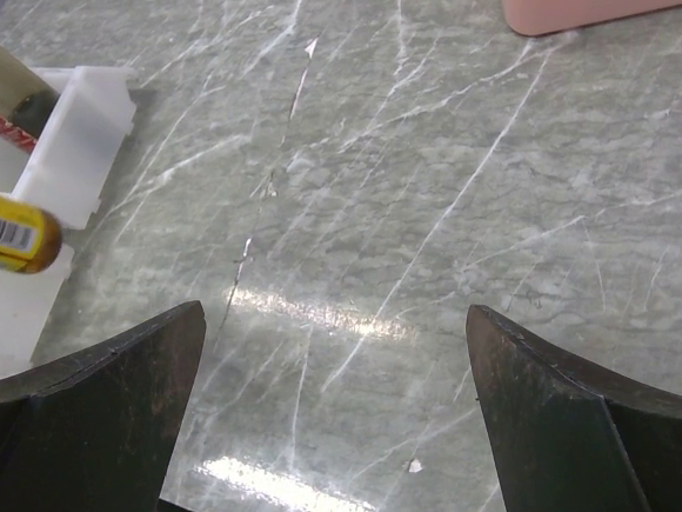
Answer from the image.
[request] For the log: distance between the spot at pixel (2, 310) and the spot at pixel (279, 463)?
(a) 265 millimeters
(b) 118 millimeters
(c) 177 millimeters
(d) 79 millimeters
[reply] (a) 265 millimeters
[request] For the log: distance between the spot at pixel (132, 385) and the spot at pixel (229, 175)?
(a) 345 millimeters
(b) 575 millimeters
[reply] (a) 345 millimeters
[request] For the log: distance between the spot at pixel (131, 101) and the spot at pixel (390, 293)?
(a) 514 millimeters
(b) 349 millimeters
[reply] (b) 349 millimeters
